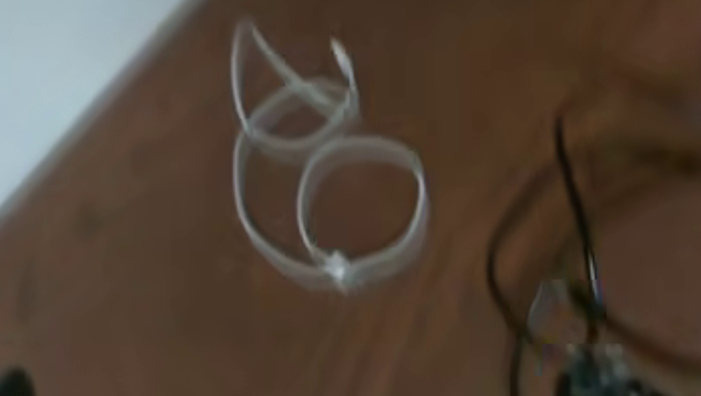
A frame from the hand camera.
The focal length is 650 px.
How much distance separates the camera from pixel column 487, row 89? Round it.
18 in.
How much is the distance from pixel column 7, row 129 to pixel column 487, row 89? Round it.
15 in.
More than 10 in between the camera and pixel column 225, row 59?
Yes.
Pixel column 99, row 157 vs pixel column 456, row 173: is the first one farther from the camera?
Yes.
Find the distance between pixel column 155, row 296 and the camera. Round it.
20 in.
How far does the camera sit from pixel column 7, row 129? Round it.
20 in.
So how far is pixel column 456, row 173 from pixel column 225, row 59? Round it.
9 in.
